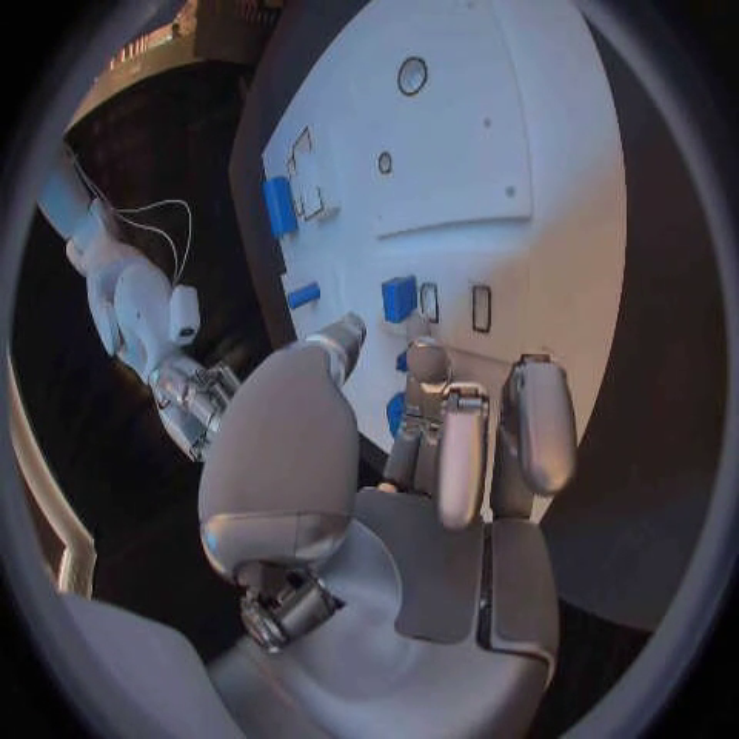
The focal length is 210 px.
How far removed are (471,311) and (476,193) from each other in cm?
5.6

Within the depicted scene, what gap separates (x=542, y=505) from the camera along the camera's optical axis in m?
0.126

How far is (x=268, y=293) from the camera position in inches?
15.90

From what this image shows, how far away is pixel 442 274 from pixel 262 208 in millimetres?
346

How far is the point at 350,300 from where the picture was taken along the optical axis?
201mm

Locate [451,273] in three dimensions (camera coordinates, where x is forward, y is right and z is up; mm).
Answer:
(119, 49, 49)

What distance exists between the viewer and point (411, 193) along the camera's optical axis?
111mm

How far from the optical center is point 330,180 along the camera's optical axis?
15.1 cm

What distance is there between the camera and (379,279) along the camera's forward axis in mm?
164

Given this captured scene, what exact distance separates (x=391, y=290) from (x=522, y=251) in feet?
0.263

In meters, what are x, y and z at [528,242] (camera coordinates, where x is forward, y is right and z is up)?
(0.082, 0.081, 0.054)

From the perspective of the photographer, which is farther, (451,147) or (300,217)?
(300,217)

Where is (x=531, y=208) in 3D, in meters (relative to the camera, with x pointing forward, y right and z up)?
(0.074, 0.080, 0.066)

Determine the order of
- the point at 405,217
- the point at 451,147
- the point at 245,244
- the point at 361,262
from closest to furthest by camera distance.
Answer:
the point at 451,147, the point at 405,217, the point at 361,262, the point at 245,244

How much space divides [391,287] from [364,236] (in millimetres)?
59

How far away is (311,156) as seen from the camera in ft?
0.468

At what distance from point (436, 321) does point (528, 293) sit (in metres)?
0.063

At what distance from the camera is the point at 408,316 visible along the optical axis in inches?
5.59

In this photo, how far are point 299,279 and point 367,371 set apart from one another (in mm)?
138

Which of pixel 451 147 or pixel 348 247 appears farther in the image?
pixel 348 247

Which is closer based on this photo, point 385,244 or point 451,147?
point 451,147

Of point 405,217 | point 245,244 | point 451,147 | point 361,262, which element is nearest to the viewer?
point 451,147

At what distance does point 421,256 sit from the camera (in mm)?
130
